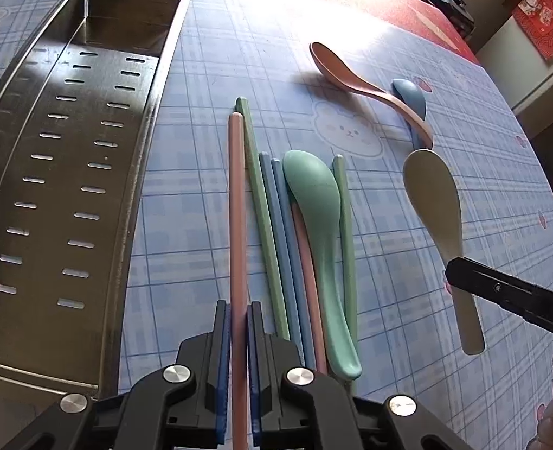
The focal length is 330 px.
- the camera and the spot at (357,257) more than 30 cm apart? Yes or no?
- No
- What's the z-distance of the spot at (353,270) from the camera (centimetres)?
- ~20.3 cm
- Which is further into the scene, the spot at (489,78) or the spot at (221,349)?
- The spot at (489,78)
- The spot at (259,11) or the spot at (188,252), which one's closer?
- The spot at (188,252)
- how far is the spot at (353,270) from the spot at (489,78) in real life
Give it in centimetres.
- ~59.9 cm
